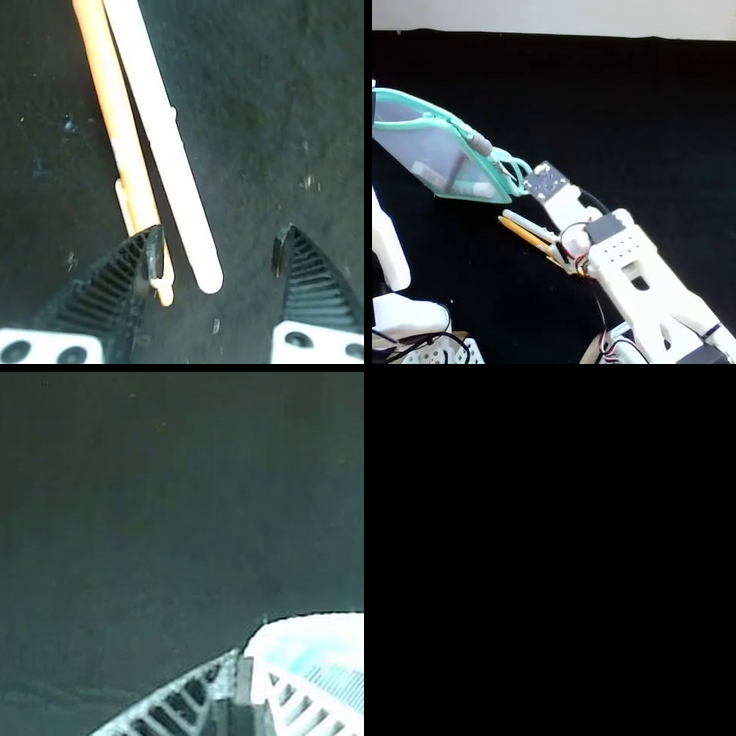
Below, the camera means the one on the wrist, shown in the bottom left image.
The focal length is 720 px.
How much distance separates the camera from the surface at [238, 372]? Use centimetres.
Roughly 34.3 centimetres from the viewpoint.
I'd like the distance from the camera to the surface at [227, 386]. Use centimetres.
34.4 centimetres or so.
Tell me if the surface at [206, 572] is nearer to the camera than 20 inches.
yes
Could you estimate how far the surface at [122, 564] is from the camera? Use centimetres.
About 34.9 centimetres from the camera.
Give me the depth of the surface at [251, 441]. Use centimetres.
The surface at [251, 441] sits about 33.6 centimetres away.
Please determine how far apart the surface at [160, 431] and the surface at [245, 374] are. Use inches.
About 1.9 inches, straight-line.
